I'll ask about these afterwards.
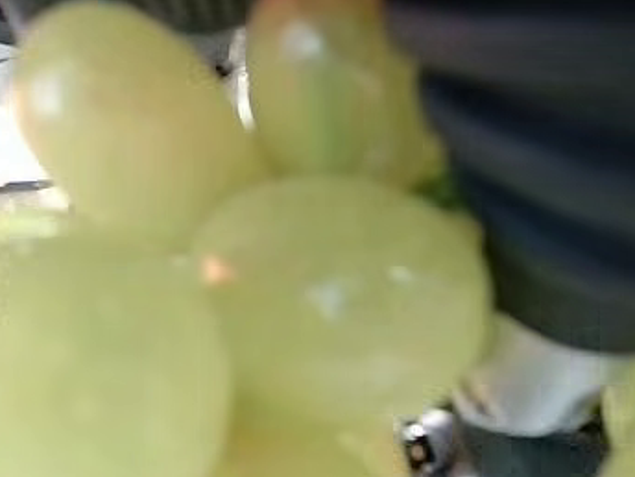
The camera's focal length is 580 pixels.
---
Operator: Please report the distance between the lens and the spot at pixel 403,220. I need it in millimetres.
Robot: 64 millimetres
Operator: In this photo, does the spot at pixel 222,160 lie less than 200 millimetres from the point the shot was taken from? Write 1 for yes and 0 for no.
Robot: 1
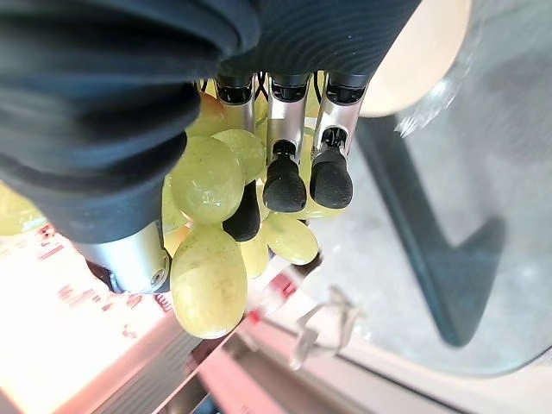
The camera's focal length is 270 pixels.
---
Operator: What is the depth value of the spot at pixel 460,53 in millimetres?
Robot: 283 millimetres
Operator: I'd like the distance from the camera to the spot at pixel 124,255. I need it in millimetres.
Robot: 75 millimetres
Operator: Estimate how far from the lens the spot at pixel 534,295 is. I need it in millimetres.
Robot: 380 millimetres
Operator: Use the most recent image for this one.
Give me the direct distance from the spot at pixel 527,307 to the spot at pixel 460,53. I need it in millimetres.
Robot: 367 millimetres
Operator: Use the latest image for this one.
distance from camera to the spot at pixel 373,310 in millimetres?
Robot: 676 millimetres
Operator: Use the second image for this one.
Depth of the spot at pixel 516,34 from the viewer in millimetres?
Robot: 250 millimetres
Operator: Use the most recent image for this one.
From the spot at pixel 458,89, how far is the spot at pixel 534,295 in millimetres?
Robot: 306 millimetres
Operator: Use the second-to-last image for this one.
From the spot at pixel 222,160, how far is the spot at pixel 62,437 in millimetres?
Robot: 38 millimetres
